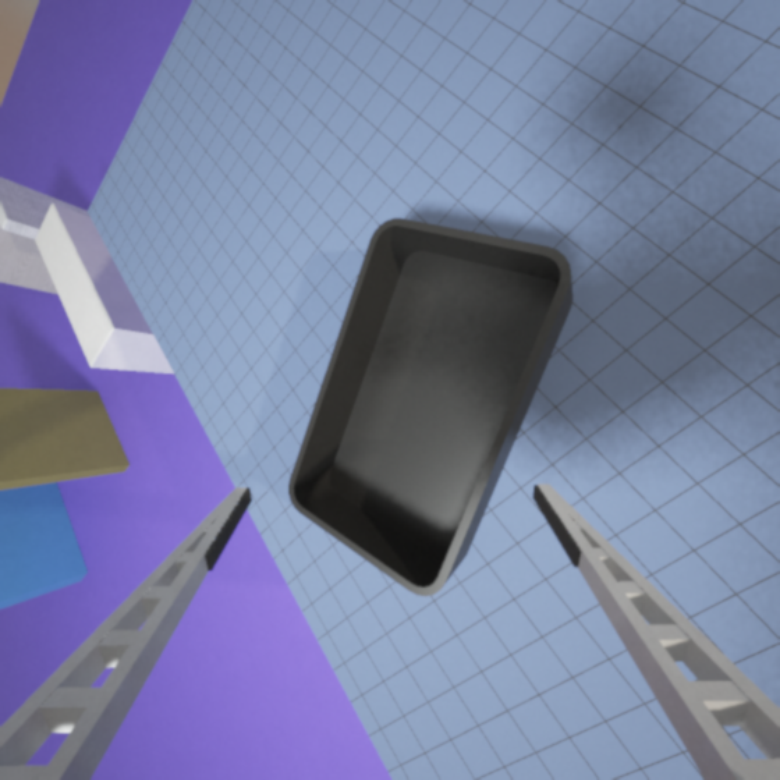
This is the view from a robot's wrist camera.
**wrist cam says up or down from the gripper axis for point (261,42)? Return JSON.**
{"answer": "up"}

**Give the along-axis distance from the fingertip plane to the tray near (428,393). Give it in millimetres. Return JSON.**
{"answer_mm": 78}

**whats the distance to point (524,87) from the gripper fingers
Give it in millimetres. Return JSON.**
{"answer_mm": 211}

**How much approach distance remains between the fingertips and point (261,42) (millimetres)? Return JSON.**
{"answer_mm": 238}

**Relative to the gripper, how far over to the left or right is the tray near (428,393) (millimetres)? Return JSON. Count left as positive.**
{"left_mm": -21}

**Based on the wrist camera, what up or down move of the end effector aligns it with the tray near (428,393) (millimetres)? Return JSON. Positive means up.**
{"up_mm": 10}

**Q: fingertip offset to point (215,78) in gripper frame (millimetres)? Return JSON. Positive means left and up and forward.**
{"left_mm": 143, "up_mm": 219, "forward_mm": 257}

